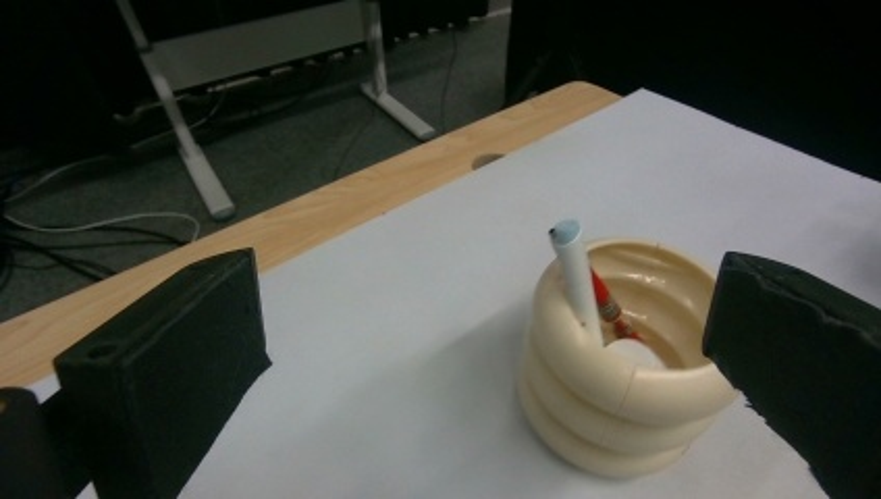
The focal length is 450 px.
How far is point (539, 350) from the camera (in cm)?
22.4
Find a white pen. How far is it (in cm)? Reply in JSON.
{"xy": [568, 244], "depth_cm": 19.5}
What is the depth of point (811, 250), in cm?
37.6
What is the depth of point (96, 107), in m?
1.325
